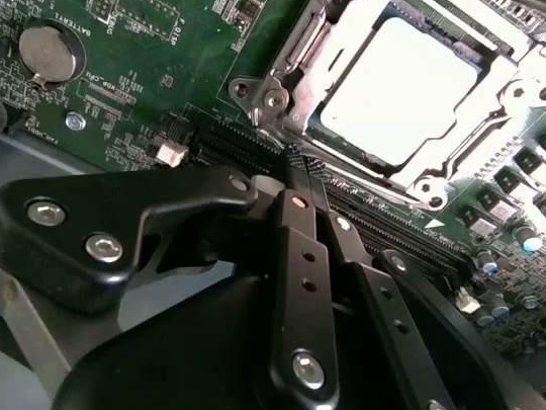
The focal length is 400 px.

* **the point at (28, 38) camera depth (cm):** 14
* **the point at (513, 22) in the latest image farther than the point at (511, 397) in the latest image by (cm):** 5
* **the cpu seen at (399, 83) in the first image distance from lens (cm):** 14
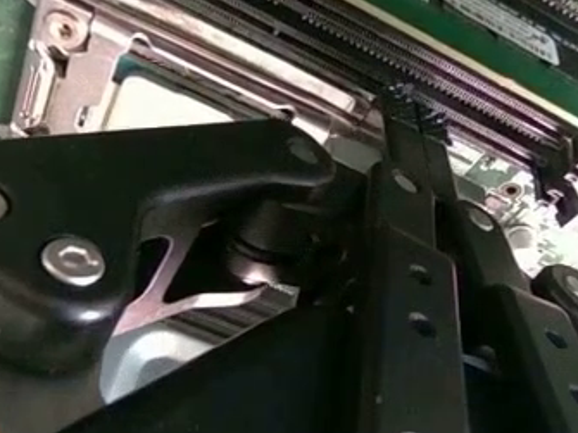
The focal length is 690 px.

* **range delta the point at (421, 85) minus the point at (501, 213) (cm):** -3
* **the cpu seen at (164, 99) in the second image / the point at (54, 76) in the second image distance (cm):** 3
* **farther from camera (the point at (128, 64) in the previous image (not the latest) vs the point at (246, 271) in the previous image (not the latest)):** point at (128, 64) in the previous image (not the latest)
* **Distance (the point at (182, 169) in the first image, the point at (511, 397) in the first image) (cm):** 9
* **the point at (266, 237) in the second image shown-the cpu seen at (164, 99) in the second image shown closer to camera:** point at (266, 237) in the second image shown
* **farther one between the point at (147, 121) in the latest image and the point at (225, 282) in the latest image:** point at (147, 121) in the latest image
